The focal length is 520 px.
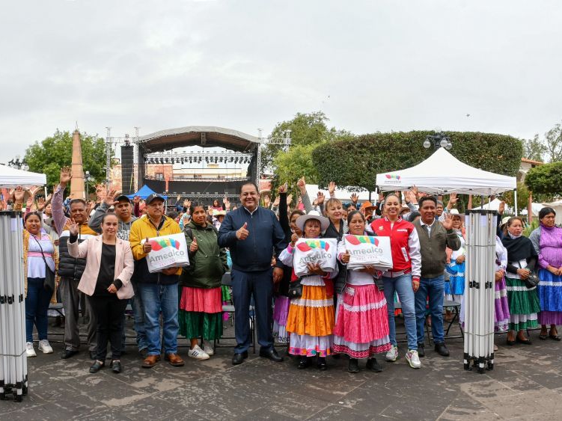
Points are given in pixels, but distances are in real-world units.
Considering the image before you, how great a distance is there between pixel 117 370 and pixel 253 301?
1777 mm

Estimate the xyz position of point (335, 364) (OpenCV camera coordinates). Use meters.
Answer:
(0.59, 1.67, 5.72)

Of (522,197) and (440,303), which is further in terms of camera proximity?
(522,197)

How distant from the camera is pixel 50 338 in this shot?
6.59 metres

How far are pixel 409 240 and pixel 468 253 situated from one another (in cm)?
65

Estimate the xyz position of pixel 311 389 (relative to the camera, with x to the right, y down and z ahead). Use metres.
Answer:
(0.28, 1.65, 4.84)

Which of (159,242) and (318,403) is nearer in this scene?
(318,403)

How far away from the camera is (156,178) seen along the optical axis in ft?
132

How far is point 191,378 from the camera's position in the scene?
5.12 m

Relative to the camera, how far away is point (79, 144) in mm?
23037

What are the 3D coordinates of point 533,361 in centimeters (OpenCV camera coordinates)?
(272, 163, 583)

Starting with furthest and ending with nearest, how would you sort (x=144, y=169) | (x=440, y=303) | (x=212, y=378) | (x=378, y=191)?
(x=144, y=169) → (x=378, y=191) → (x=440, y=303) → (x=212, y=378)

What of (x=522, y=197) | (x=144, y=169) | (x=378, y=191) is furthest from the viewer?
(x=522, y=197)

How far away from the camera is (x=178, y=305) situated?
5.85 meters

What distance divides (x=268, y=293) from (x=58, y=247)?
2.58 meters

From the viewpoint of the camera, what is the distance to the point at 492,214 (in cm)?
527

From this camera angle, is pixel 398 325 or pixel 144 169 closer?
pixel 398 325

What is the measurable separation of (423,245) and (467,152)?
22714mm

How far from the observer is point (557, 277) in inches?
265

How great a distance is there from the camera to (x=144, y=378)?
5072 millimetres

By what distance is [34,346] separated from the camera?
6138 millimetres

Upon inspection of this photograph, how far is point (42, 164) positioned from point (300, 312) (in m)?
48.1

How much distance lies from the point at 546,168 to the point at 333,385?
120ft
